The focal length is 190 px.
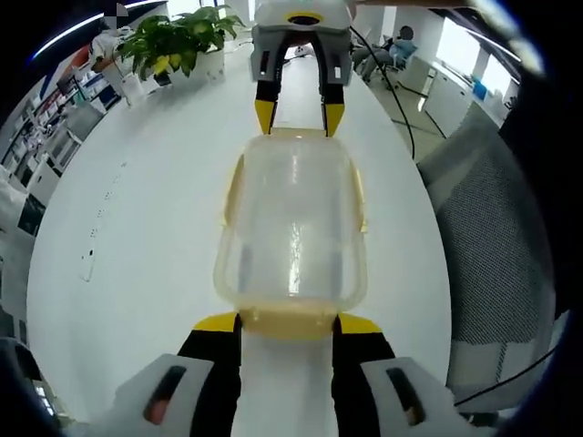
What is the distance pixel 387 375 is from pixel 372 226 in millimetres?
209

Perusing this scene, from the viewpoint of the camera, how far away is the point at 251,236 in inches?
7.33

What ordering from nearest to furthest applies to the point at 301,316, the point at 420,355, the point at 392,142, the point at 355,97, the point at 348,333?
the point at 348,333 → the point at 301,316 → the point at 420,355 → the point at 392,142 → the point at 355,97

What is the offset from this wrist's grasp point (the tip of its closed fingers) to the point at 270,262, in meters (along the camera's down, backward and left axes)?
(-0.016, -0.052, 0.015)

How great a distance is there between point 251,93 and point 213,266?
42.5 cm

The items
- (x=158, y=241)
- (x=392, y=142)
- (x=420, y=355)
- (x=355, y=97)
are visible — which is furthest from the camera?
(x=355, y=97)

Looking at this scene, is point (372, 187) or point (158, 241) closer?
point (158, 241)

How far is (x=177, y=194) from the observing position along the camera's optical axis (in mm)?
258

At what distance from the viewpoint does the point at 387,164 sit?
0.29m

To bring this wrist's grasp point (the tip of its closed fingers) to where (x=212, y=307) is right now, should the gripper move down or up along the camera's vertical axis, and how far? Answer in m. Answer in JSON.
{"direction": "down", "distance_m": 0.041}

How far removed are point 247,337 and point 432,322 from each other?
0.23 m

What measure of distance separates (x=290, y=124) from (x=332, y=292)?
30.1 cm

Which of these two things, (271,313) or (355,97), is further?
(355,97)

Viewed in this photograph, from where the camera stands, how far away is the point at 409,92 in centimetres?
239.7

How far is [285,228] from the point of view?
191 millimetres

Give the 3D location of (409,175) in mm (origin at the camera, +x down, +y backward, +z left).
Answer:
(-87, -279, -209)

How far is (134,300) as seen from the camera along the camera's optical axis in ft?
0.60

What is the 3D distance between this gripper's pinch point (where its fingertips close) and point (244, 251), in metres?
0.07

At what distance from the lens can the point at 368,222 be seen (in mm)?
237

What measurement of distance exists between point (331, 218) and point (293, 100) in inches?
13.10

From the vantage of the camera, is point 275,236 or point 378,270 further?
point 378,270

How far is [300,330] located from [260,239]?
3.89 inches

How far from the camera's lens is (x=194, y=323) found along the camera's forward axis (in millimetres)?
180

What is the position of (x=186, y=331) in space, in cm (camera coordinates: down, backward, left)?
(12.3, -17.5, 11.8)

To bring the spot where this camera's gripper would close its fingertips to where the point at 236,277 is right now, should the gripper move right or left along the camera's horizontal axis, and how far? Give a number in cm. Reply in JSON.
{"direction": "left", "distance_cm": 4.5}

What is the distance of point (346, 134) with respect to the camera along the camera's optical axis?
31.9 centimetres

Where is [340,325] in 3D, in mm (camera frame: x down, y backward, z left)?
(54, -92, -28)
